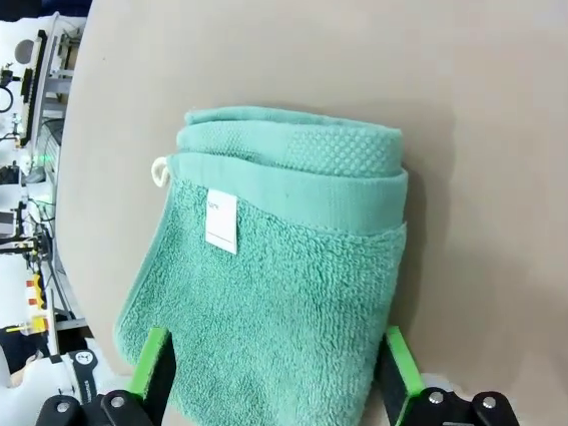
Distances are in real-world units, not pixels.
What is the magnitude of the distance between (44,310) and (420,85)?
1984mm

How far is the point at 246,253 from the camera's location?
0.16 m

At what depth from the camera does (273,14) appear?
0.19 meters

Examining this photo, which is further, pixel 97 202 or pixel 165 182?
pixel 97 202

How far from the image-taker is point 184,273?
0.20 m

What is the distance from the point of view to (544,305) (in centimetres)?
10.1

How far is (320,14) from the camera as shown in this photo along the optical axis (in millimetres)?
170

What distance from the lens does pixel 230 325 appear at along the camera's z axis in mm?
170

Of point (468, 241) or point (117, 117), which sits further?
point (117, 117)

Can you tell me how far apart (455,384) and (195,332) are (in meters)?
0.13

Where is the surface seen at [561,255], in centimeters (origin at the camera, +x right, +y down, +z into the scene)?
(9.4, 1.3, 9.7)

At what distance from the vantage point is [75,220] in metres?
0.53

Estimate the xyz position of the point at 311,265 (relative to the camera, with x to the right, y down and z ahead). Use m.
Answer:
(0.010, 0.019, 0.131)

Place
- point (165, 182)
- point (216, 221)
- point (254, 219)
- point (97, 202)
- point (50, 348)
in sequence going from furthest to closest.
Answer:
1. point (50, 348)
2. point (97, 202)
3. point (165, 182)
4. point (216, 221)
5. point (254, 219)

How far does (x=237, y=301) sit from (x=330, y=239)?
0.06 m

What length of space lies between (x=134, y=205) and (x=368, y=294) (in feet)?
0.91

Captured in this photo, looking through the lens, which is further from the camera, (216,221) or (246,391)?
(216,221)

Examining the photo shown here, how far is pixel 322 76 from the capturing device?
170mm

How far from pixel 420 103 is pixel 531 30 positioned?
0.184 feet

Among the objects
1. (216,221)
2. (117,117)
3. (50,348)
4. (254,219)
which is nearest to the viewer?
(254,219)

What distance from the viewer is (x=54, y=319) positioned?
5.202 feet

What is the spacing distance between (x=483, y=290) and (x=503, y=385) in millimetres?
39

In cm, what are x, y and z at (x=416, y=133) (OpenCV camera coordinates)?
(5.3, -3.2, 13.7)
